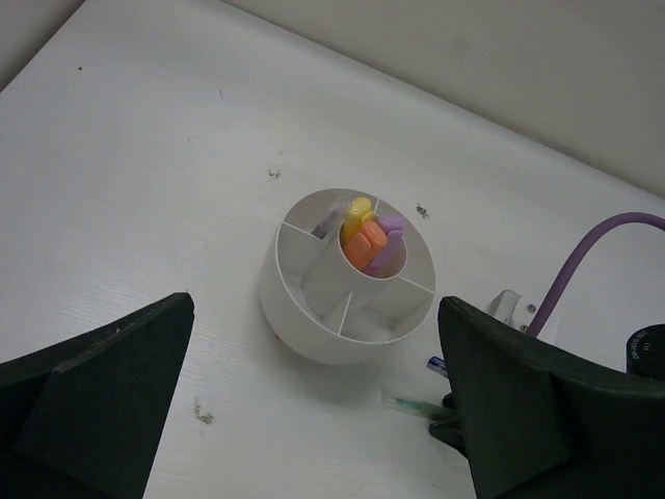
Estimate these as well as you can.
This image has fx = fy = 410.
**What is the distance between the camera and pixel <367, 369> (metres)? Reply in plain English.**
In camera coordinates, pixel <367, 369> has a depth of 0.397 metres.

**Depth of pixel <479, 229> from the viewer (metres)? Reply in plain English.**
The distance between the lens and pixel <479, 229> is 0.547 metres.

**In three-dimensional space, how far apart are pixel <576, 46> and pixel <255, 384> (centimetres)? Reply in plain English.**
The distance of pixel <576, 46> from pixel <255, 384> is about 63.4 centimetres.

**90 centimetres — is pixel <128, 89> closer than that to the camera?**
yes

